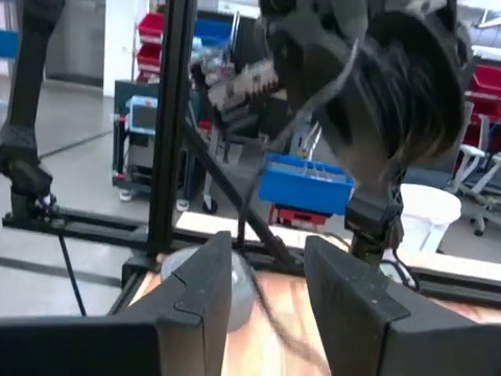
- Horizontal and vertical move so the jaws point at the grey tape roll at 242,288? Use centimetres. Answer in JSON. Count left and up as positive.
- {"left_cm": 0.6, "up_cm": -22.2}
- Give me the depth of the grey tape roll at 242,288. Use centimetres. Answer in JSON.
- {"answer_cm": 44.4}
